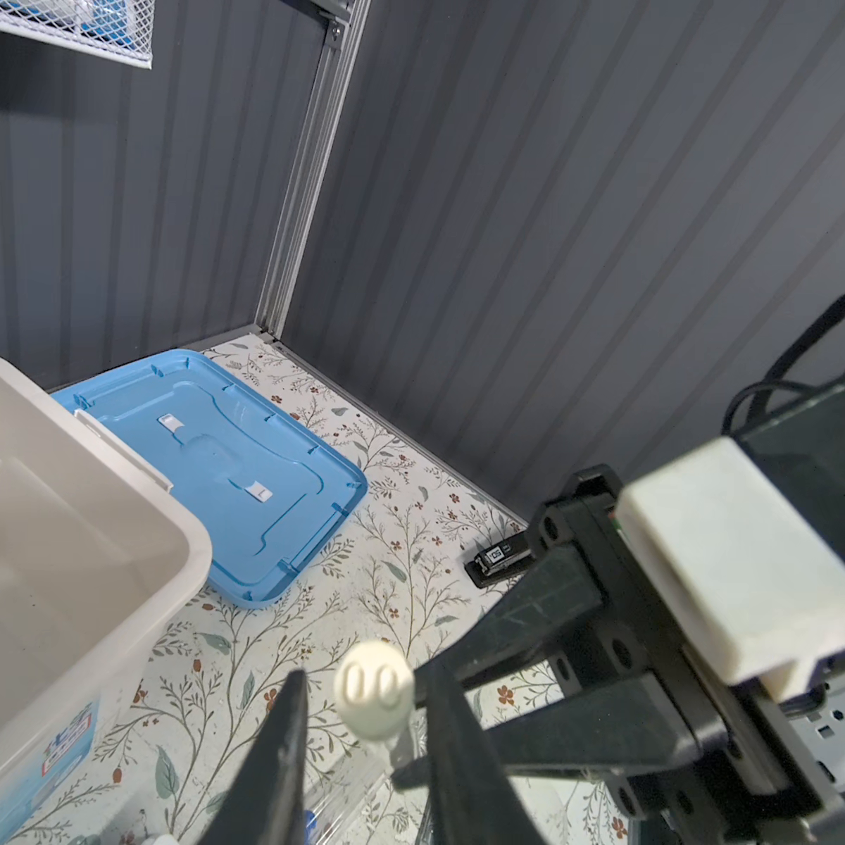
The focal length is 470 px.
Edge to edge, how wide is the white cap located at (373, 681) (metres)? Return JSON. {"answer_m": 0.014}
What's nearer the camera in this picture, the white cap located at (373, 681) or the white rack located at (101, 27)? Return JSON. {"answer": "white cap"}
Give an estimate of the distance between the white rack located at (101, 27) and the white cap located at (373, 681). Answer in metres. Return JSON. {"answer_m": 0.404}
